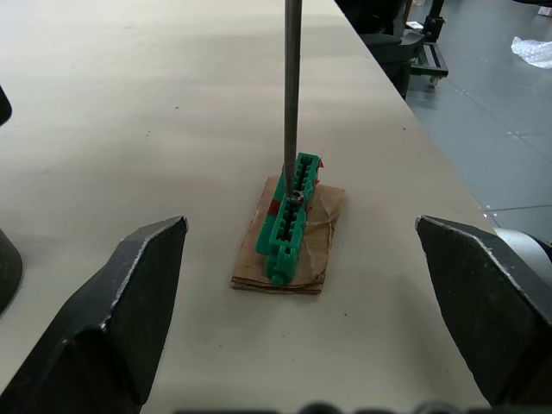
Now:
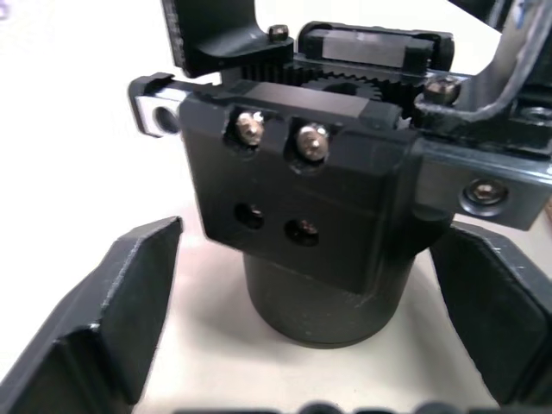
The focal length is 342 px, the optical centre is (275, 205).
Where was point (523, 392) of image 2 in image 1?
on the gripper
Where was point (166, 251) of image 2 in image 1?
on the gripper
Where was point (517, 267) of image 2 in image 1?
on the gripper
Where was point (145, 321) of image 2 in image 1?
on the gripper
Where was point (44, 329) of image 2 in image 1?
on the gripper
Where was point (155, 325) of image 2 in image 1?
on the gripper
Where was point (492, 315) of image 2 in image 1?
on the gripper
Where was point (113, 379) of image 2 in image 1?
on the gripper
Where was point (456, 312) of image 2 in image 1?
on the gripper
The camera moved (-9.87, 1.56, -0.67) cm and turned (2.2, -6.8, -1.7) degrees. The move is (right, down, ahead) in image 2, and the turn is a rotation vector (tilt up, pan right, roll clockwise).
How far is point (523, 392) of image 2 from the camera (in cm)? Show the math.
Same point in image 1: it moves with the camera, so can't triangulate
Depth by eye: about 6.2 cm
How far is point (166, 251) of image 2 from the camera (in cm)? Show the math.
Same point in image 1: it moves with the camera, so can't triangulate
Depth by eye: about 8.5 cm
